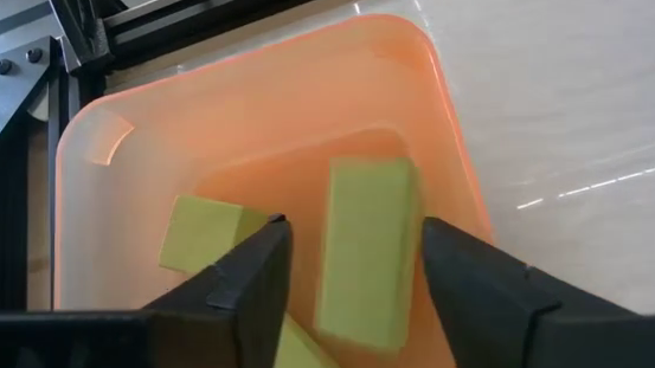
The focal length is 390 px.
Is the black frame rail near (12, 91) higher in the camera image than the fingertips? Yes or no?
Yes
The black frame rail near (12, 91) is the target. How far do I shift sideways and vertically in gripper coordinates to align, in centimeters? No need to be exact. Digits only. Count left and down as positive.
[+18, -2]
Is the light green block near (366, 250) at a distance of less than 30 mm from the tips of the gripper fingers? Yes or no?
Yes
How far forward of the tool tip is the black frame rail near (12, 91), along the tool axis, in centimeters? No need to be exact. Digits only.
12
